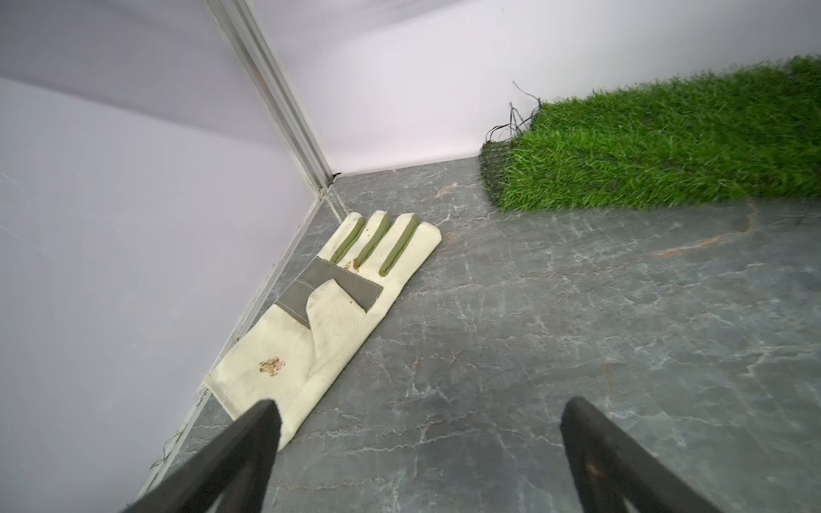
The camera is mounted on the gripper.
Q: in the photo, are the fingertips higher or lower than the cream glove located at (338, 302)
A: lower
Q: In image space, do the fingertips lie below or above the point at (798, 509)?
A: above
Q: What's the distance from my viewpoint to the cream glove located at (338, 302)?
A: 302 mm
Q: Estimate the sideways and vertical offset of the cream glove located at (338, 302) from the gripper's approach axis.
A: left 79 mm, down 92 mm
